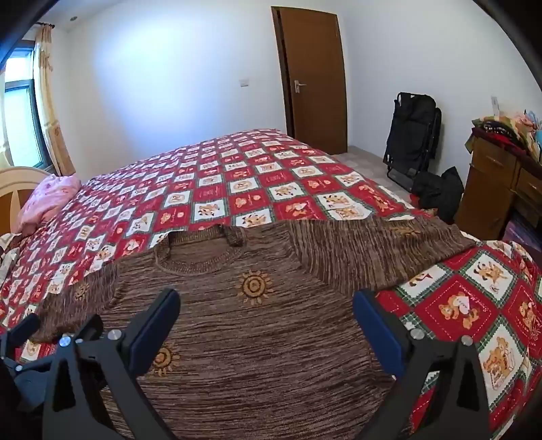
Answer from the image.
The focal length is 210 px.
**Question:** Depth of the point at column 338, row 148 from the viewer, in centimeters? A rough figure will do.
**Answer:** I'd say 257 centimeters.

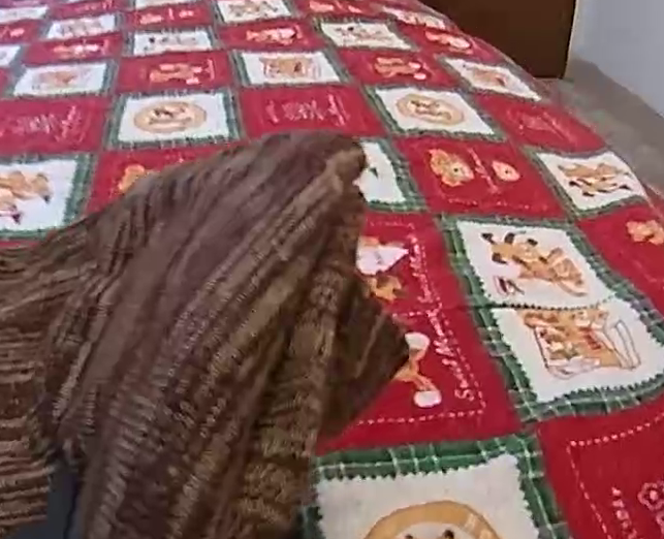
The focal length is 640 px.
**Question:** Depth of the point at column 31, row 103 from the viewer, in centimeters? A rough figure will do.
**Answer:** I'd say 45 centimeters.

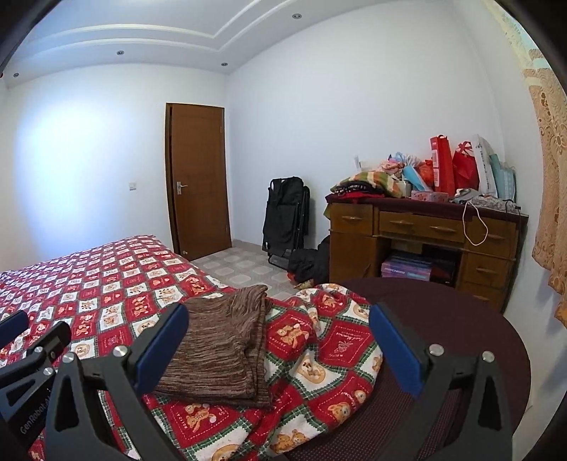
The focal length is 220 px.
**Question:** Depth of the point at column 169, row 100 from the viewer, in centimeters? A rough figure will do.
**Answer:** I'd say 210 centimeters.

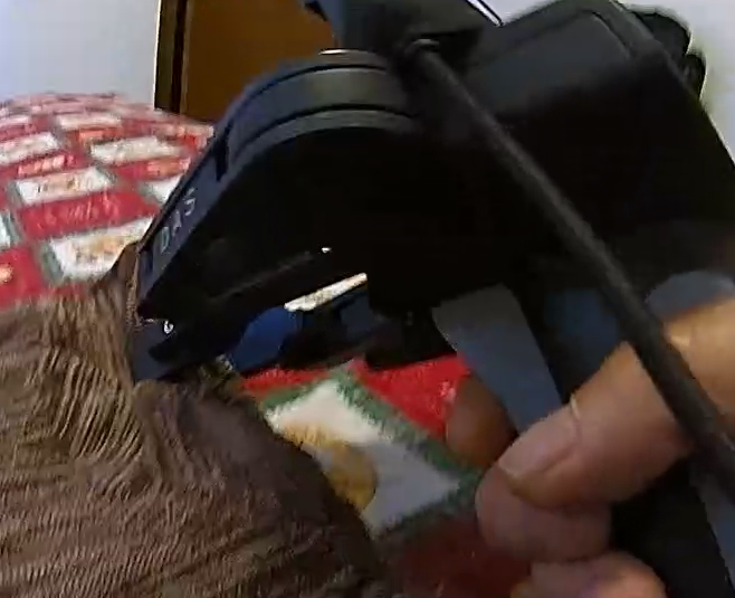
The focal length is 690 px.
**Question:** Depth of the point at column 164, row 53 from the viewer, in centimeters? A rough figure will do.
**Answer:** I'd say 231 centimeters.

